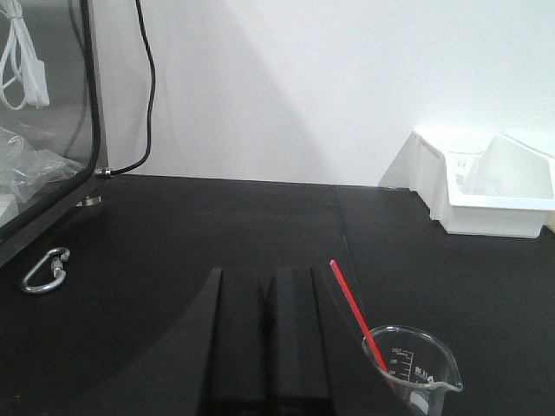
Prompt: I'm trying to tell which is farther from the camera, point column 421, row 270 or point column 208, row 48.
Response: point column 208, row 48

Prompt: I'm trying to tell which is farther from the camera, point column 388, row 295 or point column 238, row 359.
Response: point column 388, row 295

Prompt: I'm trying to tell which is farther from the camera, point column 191, row 260 or point column 203, row 58.
Response: point column 203, row 58

Prompt: Camera distance of point column 453, row 168?
Response: 61.6 cm

Prompt: Estimate the distance that separates point column 453, row 168 and point column 203, row 58.
Response: 46.2 cm

